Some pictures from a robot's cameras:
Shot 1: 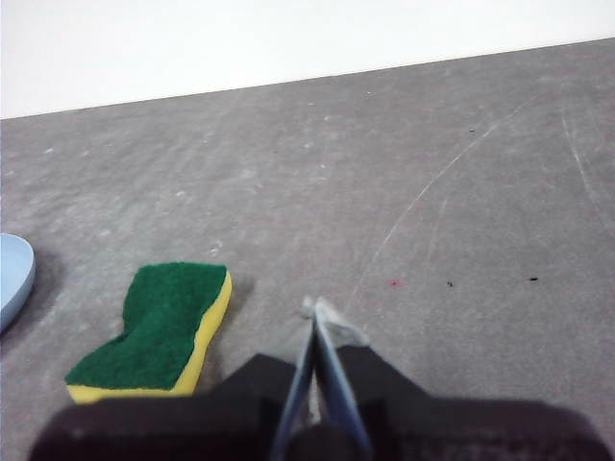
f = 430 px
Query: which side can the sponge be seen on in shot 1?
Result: Left.
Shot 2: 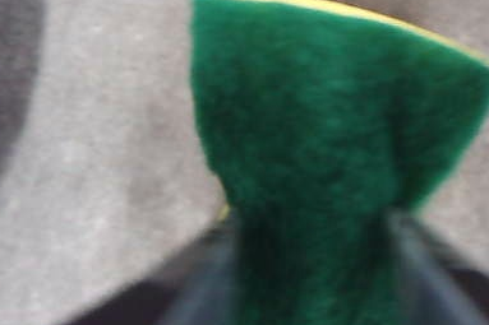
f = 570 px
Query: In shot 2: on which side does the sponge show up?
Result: Right.
